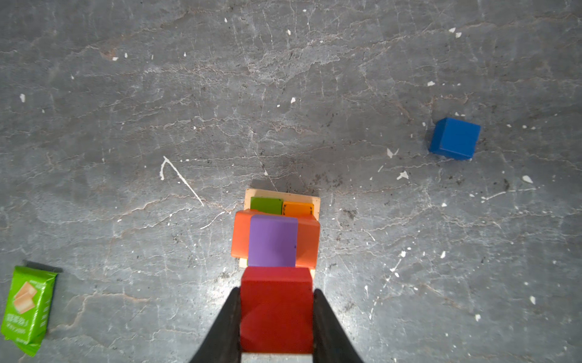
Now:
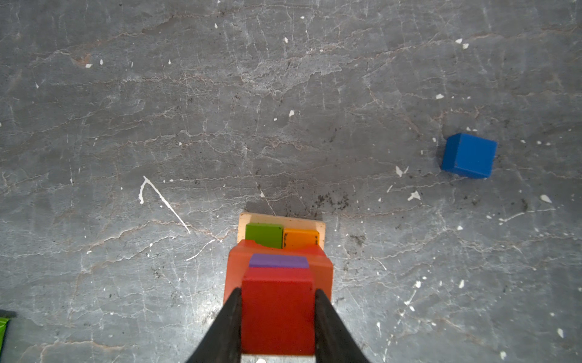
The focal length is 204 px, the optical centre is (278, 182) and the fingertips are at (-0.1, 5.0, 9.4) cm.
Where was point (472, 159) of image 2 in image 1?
[457, 141]
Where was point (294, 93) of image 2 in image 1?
[295, 82]
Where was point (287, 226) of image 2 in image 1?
[286, 199]
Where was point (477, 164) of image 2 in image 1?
[461, 147]
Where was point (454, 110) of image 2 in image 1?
[444, 96]
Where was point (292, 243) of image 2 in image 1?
[290, 213]
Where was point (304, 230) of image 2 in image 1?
[301, 202]
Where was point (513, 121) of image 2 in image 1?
[500, 106]
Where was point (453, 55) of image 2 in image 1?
[445, 44]
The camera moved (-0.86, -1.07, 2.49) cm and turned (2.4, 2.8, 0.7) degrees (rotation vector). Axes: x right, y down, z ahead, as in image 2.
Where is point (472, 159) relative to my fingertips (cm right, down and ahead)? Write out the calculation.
Same point in image 1: (457, 141)
Lens distortion: small
Without the rotation = (457, 141) rotated by (-2.4, -2.8, -0.7) degrees = (438, 149)
Shift in x = 438 − 472 = -34 px
Pixels from centre = 438 − 278 = 160 px
Depth = (focal length × move right − pixels from centre × move ahead) ÷ shift = (204 × (-0.86) − 160 × 2.49) ÷ (-34) = (-175.44 − 398.4) ÷ (-34) = -573.84 ÷ (-34) = 16.9 cm
Right of the camera ≈ 16.2 cm
Down from the camera ≈ -1.8 cm
From the fingertips = (right, down, depth) − fingertips = (16.2, -1.8, 16.9) − (-0.1, 5.0, 9.4) = (16.3, -6.8, 7.5) cm
Is that point where the fingertips would close? no
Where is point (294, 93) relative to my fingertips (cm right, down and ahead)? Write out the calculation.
Same point in image 1: (295, 82)
Lens distortion: small
Without the rotation = (295, 82) rotated by (-2.4, -2.8, -0.7) degrees = (284, 93)
Shift in x = 284 − 294 = -10 px
Pixels from centre = 284 − 278 = 6 px
Depth = (focal length × move right − pixels from centre × move ahead) ÷ shift = (204 × (-0.86) − 6 × 2.49) ÷ (-10) = (-175.44 − 14.94) ÷ (-10) = -190.38 ÷ (-10) = 19.0 cm
Right of the camera ≈ 1.5 cm
Down from the camera ≈ -7.8 cm
From the fingertips = (right, down, depth) − fingertips = (1.5, -7.8, 19.0) − (-0.1, 5.0, 9.4) = (1.6, -12.8, 9.6) cm
Is that point where the fingertips would close? no
